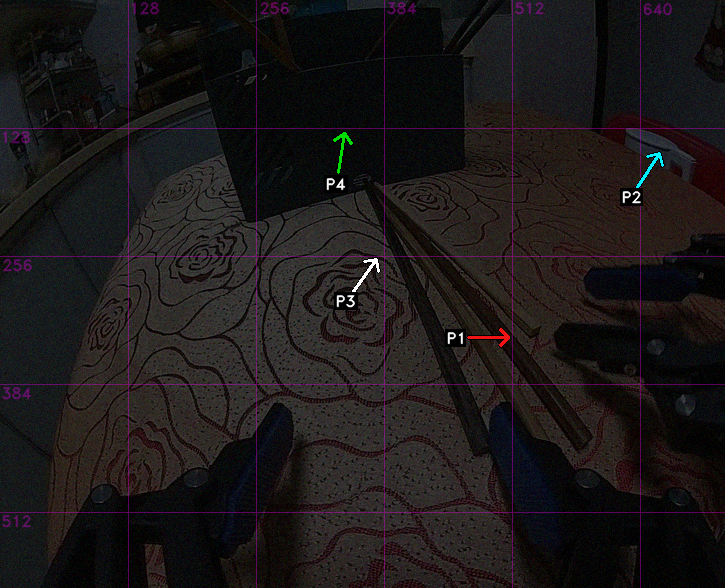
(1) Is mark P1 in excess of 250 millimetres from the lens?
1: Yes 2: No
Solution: 2
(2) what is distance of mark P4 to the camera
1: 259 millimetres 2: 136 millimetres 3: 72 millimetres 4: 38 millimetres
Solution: 1
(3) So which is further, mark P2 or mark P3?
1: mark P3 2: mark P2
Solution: 2
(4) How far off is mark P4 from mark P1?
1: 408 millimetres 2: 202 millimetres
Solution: 2
